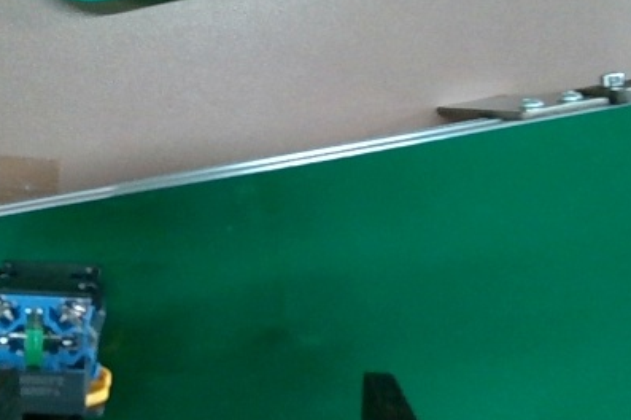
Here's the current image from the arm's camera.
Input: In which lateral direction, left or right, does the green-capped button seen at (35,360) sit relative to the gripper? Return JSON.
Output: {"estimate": "left"}
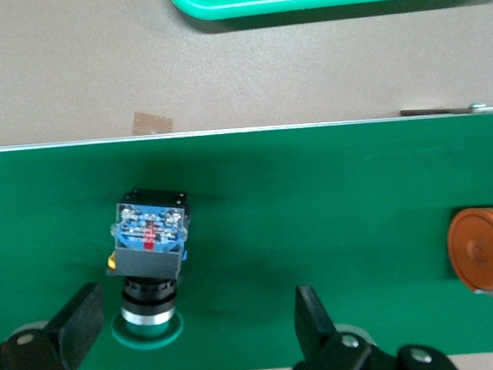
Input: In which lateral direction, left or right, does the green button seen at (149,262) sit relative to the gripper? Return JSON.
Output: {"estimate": "left"}
